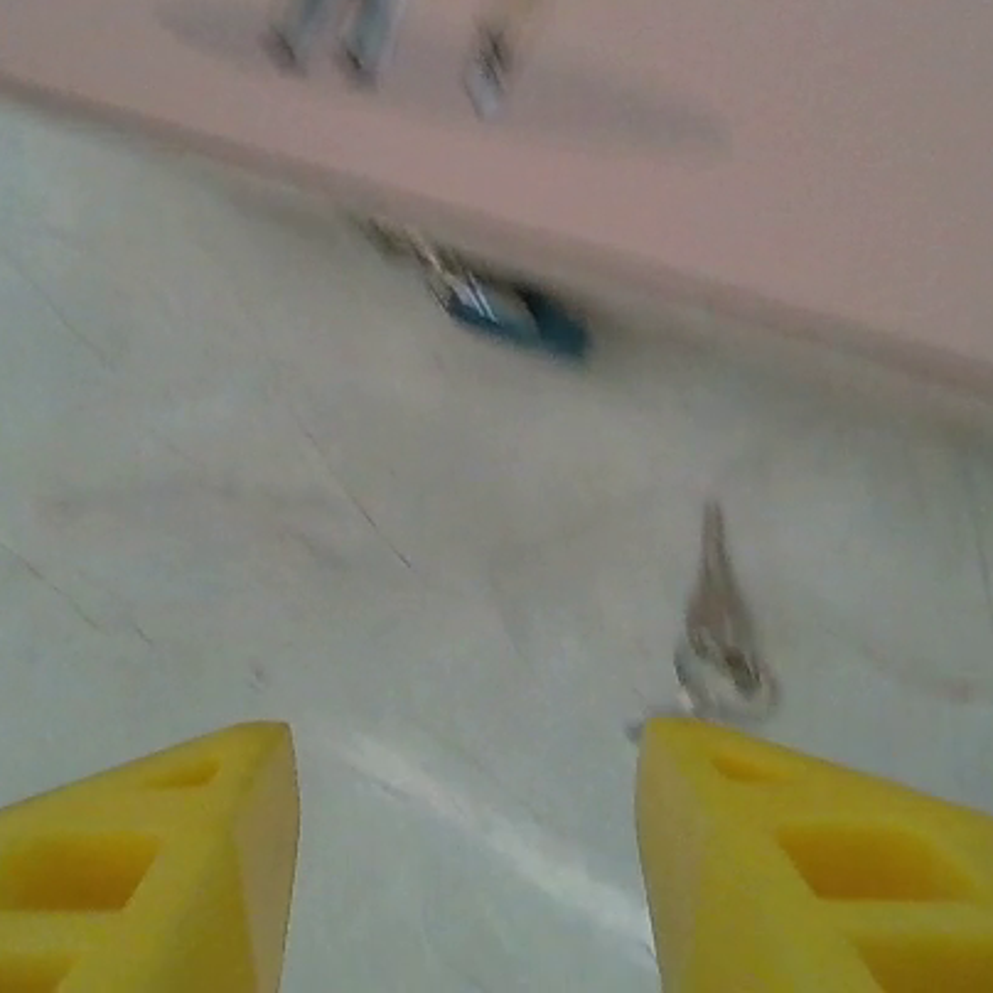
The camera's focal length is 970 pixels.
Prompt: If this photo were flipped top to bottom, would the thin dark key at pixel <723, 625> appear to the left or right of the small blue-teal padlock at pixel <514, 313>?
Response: Right

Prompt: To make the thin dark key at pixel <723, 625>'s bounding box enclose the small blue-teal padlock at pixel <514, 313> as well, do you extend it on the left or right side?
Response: Left

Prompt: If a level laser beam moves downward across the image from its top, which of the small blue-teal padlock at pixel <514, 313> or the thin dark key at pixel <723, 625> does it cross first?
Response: The small blue-teal padlock

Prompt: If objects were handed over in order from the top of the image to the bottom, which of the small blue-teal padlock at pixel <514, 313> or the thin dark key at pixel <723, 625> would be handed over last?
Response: The thin dark key

